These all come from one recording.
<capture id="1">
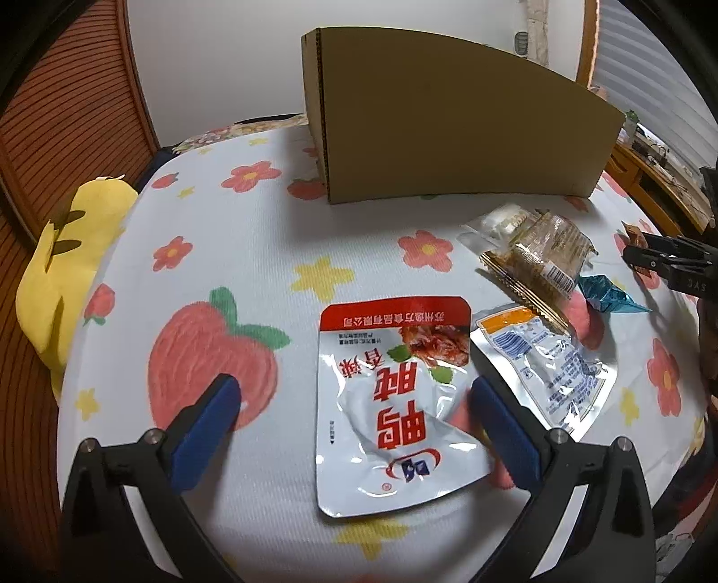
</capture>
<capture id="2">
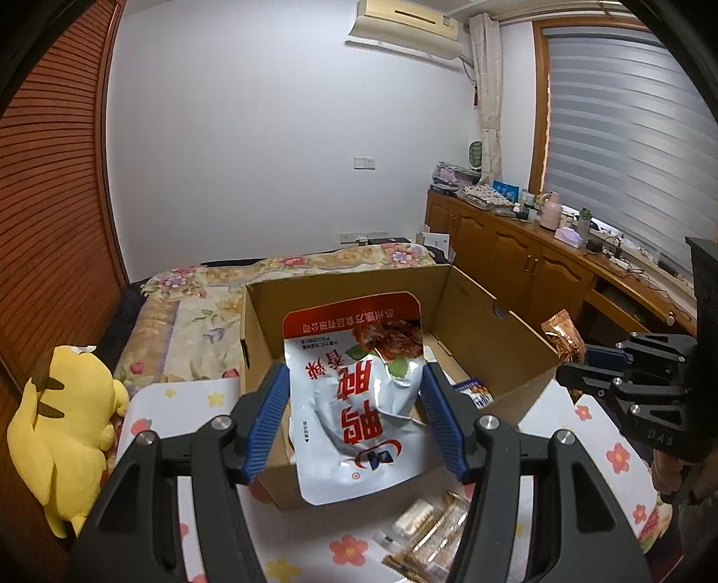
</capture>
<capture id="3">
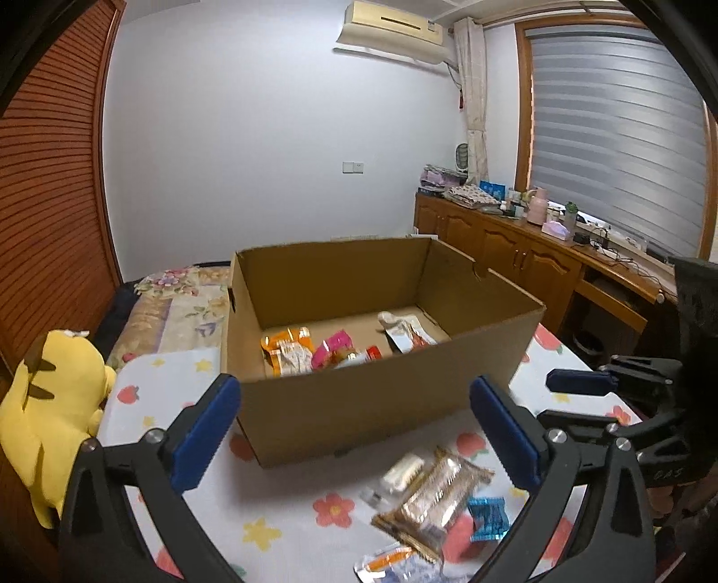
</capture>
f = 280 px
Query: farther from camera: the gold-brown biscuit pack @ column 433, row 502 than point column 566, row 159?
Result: no
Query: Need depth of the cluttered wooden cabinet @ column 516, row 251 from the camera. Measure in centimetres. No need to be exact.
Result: 139
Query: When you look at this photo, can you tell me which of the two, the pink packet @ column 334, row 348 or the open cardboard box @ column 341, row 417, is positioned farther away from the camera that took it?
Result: pink packet
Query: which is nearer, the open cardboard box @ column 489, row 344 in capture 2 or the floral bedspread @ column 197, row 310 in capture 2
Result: open cardboard box
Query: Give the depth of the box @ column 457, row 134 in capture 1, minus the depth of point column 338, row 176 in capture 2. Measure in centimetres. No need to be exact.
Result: -175
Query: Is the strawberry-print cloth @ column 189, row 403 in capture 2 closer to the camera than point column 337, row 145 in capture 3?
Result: yes
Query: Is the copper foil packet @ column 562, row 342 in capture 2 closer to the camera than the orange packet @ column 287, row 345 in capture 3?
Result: yes
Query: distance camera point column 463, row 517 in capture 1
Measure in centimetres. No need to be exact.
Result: 8
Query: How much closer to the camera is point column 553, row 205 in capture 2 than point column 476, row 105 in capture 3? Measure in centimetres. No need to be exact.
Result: 32
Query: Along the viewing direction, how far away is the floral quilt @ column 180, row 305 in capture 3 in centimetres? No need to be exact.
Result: 88
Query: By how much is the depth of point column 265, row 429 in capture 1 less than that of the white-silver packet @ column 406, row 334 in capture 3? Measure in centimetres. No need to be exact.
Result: 27
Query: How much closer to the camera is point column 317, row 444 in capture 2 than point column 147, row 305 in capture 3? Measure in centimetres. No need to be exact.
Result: 71
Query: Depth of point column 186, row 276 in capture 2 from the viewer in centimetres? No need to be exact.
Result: 108
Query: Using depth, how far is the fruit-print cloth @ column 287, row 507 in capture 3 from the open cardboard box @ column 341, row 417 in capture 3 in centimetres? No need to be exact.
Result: 10
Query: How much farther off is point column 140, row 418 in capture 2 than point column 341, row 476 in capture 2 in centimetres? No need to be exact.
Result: 16
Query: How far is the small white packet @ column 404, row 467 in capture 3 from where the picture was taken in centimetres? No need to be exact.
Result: 21
